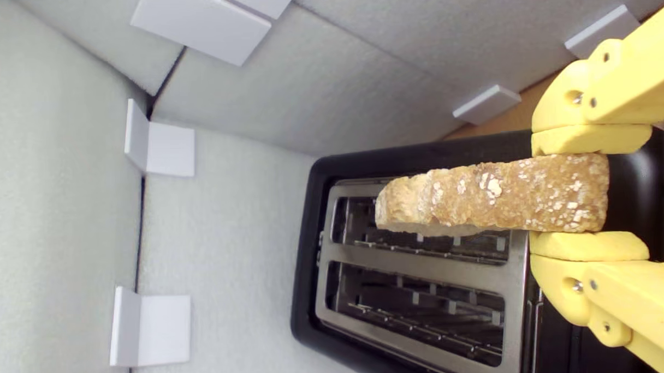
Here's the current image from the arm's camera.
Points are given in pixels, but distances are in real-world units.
**How much is the distance from the spot at pixel (432, 10) to the spot at pixel (13, 347)? Write numbers in words.**
forty-eight centimetres

**Find the distance between the spot at pixel (495, 285) and the camera. Write numbers in words.**
thirty-one centimetres

**Any idea how far the spot at pixel (448, 124) is from the spot at pixel (72, 270)? Write numbers in words.**
fifty-three centimetres

